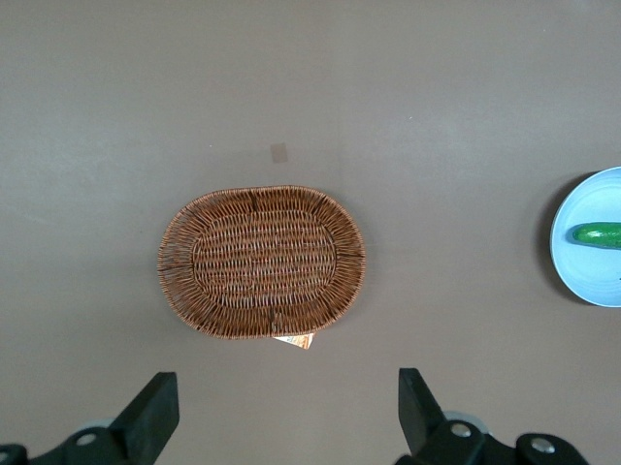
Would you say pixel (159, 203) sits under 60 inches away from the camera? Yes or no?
yes
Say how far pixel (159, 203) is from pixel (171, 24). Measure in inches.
about 10.3 inches
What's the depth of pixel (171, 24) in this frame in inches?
about 21.3 inches
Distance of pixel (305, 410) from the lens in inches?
about 24.5 inches
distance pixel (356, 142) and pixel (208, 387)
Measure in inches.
about 18.0 inches
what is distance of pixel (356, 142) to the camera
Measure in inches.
about 22.4 inches
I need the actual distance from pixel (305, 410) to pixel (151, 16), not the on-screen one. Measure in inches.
about 25.6 inches
